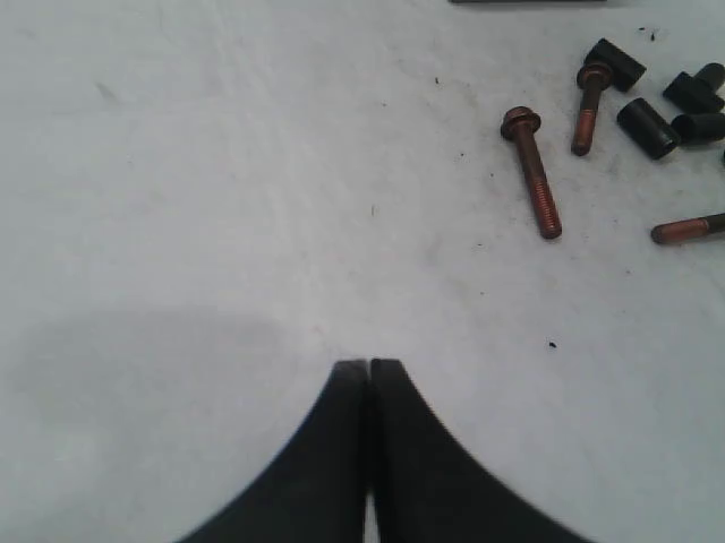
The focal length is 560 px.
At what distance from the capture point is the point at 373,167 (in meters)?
0.253

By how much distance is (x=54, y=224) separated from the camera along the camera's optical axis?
0.638 feet

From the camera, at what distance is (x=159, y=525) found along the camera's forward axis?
154 millimetres

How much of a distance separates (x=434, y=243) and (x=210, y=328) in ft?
0.327

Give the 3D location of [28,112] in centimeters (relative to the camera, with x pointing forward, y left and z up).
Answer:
(21.8, 12.9, 5.2)

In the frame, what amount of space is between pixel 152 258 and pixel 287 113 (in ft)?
0.317

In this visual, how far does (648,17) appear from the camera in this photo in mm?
415

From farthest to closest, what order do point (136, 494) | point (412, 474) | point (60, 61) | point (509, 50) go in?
1. point (509, 50)
2. point (60, 61)
3. point (136, 494)
4. point (412, 474)

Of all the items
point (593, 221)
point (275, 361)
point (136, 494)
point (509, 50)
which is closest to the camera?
point (136, 494)

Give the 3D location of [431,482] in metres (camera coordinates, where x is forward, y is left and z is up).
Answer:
(0.073, -0.009, -0.030)

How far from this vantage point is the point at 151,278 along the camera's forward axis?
193 mm

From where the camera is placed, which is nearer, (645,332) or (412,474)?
(412,474)

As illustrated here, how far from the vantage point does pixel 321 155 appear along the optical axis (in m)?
0.248

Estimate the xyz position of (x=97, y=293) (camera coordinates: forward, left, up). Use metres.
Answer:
(0.185, 0.087, -0.015)

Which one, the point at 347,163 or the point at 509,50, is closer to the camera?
the point at 347,163

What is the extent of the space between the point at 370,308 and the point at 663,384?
0.125 metres

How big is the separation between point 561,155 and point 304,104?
5.40 inches

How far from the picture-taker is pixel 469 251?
0.241m

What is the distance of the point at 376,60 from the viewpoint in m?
0.298

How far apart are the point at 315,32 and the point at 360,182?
0.336 ft

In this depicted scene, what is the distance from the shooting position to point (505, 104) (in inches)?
12.12

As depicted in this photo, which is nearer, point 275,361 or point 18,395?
point 18,395

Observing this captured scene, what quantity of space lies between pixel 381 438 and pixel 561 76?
301mm
